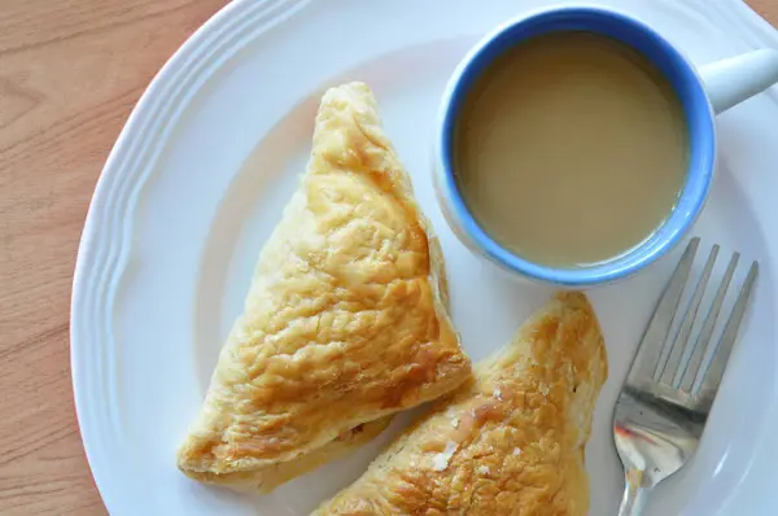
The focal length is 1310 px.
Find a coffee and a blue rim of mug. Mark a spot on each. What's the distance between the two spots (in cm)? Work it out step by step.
Coffee: at (571, 148), depth ≈ 37.6 cm
Blue rim of mug: at (682, 90), depth ≈ 37.3 cm
Difference across the image ≈ 3.5 cm
Depth difference = 37.6 - 37.3 = 0.3 cm
Total distance = √(difference across the image² + depth difference²) = √(3.5² + 0.3²) = 3.5 cm
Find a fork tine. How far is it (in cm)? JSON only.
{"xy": [661, 319], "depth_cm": 40.1}
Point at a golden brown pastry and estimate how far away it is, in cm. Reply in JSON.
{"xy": [330, 316], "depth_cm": 37.3}
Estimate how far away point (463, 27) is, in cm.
40.2
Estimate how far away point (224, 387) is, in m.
0.384
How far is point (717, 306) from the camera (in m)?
0.400
